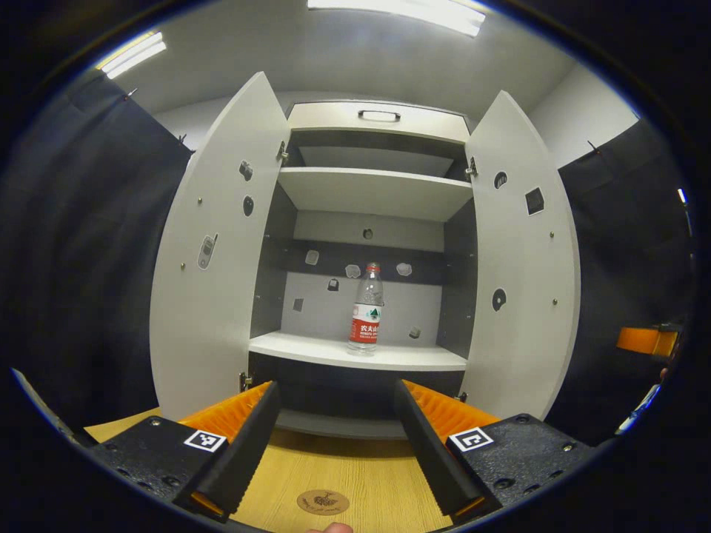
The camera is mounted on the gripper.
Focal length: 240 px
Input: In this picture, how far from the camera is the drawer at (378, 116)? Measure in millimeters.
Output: 515 mm
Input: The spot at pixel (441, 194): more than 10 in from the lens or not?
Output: Yes
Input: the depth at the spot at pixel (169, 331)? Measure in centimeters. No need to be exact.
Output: 21 cm
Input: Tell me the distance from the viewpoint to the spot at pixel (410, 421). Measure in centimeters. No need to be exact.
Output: 10 cm
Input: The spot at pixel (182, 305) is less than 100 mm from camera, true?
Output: No
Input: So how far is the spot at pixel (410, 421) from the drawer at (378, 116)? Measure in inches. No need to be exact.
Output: 27 in
